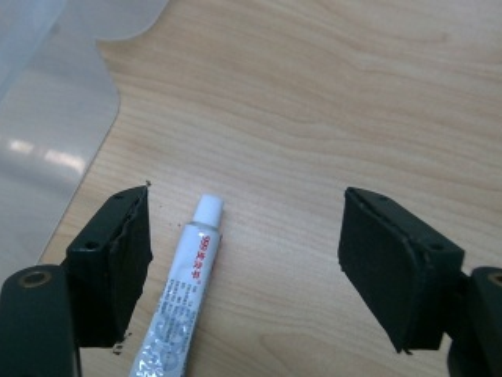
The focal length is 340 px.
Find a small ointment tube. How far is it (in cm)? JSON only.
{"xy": [159, 362], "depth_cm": 16.6}
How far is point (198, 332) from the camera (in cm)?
18.2
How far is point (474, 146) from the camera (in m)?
0.207
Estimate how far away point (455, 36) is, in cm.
23.1
